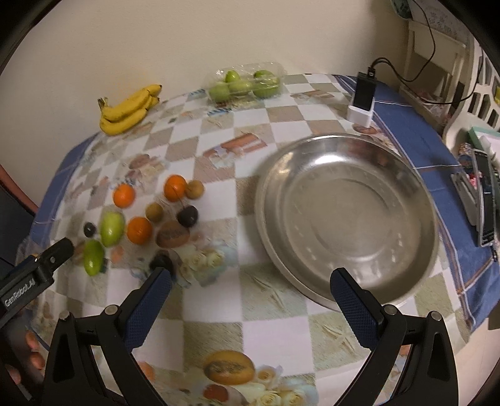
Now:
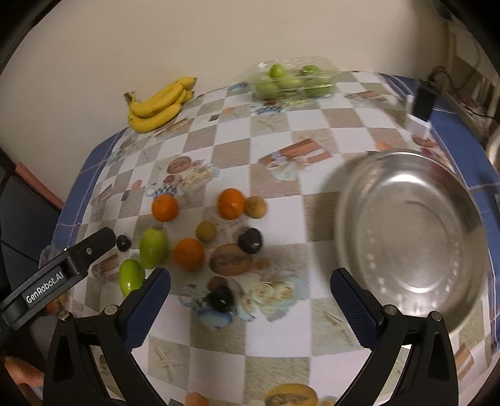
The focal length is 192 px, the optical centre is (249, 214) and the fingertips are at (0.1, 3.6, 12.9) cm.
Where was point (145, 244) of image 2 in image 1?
[105, 224]
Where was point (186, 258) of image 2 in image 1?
[136, 233]
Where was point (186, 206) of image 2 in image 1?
[141, 195]
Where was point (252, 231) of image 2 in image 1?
[189, 208]
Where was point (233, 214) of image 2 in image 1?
[175, 195]
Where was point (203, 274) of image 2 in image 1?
[150, 248]
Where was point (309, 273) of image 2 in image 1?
[237, 242]
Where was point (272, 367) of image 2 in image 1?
[207, 332]
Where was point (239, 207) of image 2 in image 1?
[180, 189]
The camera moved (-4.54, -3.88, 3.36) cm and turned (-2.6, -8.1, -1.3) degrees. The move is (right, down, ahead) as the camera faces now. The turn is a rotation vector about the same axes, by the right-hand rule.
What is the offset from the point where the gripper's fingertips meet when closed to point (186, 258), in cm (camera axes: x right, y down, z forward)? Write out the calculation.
Same point in image 1: (136, 233)
Lens distortion: noticeable, but triangulation still works here
Corrected for the turn = (136, 233) rotated by (2.6, 8.1, 1.3) degrees = (170, 221)
Disparity in y = 221 - 258 = -37 px
Pixels from centre = 221 - 214 = 7 px
Depth = (focal length * move down - pixels from centre * move ahead) / disparity = (192 * (-3.88) - 7 * 3.36) / (-37) = (-744.96 - 23.52) / (-37) = -768.48 / (-37) = 20.8 cm
Right of the camera ~ -7.2 cm
Down from the camera ~ 5.0 cm
Offset = (right, down, depth) - fingertips = (-7.2, 5.0, 20.8) - (0.1, 3.6, 12.9) = (-7.3, 1.4, 7.9) cm
Between the fingers? no
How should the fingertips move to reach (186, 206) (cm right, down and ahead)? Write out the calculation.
Same point in image 1: (141, 195)
Lens distortion: too large to triangulate
Depth by eye ~ 27.1 cm
Right of the camera ~ -9.2 cm
Down from the camera ~ -1.2 cm
Offset = (right, down, depth) - fingertips = (-9.2, -1.2, 27.1) - (0.1, 3.6, 12.9) = (-9.3, -4.8, 14.2) cm
Between the fingers? no
